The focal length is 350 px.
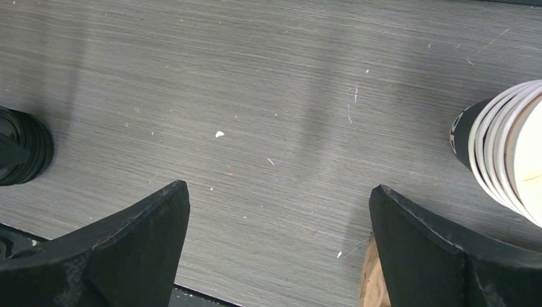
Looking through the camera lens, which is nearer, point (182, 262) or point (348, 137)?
point (348, 137)

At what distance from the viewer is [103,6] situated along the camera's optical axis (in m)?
0.40

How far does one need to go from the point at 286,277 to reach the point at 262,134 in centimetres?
16.2

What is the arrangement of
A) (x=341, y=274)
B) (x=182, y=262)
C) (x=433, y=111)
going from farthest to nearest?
(x=182, y=262)
(x=341, y=274)
(x=433, y=111)

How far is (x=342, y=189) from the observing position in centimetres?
36.1

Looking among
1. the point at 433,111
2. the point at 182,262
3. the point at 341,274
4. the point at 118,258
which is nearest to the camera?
the point at 118,258

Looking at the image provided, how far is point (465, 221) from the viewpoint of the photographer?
33.6 centimetres

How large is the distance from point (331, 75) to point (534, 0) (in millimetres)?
185

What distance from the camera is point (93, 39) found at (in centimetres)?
40.9

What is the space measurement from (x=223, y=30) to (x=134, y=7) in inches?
4.37

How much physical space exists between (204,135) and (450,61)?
0.871ft

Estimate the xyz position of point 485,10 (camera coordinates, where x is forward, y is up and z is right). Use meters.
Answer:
(0.309, 0.133, 0.200)

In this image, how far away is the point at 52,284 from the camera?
6.4 centimetres

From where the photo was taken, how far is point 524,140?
0.549ft

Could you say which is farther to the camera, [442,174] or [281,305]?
[281,305]

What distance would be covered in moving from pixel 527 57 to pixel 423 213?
0.977 ft

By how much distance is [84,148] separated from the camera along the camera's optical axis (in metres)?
0.43

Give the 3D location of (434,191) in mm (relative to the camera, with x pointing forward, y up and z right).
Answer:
(339, -39, 165)

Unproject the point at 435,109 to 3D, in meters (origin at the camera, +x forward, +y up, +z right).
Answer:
(0.330, 0.043, 0.162)

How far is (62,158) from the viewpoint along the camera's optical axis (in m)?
0.44

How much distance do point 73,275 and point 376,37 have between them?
13.06 inches

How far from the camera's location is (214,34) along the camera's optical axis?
0.37 m

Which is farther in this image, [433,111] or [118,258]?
[433,111]
